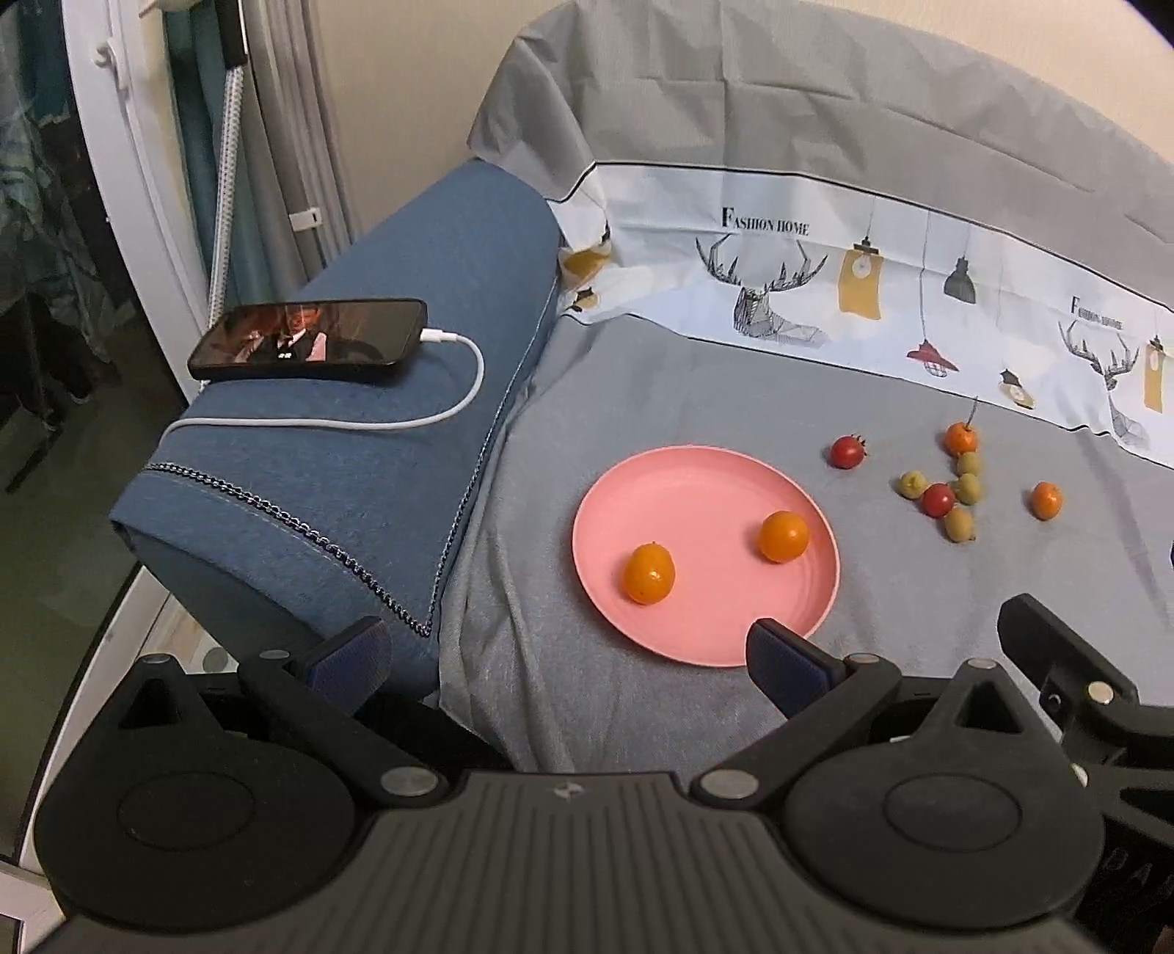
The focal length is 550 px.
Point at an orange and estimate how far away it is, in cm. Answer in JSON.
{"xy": [650, 574], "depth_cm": 35.7}
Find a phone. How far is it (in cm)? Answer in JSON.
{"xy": [291, 339], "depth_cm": 30.8}
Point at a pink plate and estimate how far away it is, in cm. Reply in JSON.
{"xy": [698, 501], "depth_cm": 42.9}
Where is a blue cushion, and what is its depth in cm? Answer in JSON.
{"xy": [376, 505], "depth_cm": 28.0}
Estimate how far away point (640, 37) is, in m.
0.519
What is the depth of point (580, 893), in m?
0.043
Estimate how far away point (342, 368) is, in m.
0.297
